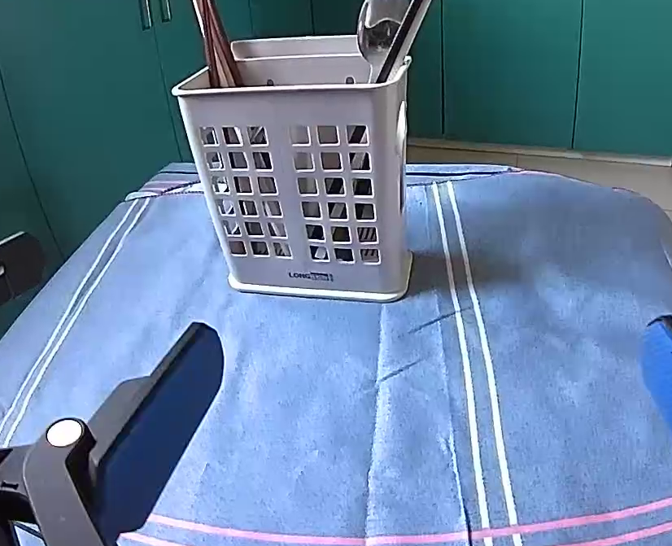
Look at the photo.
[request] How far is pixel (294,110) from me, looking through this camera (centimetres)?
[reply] Roughly 27.1 centimetres.
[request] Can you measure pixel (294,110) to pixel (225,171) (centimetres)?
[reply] About 6.7 centimetres.
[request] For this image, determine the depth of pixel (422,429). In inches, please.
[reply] 10.4 inches.
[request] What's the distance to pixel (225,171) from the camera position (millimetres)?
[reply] About 311 millimetres.
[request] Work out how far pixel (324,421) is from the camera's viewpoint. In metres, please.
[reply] About 0.279 metres from the camera.
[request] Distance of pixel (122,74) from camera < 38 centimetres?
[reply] no
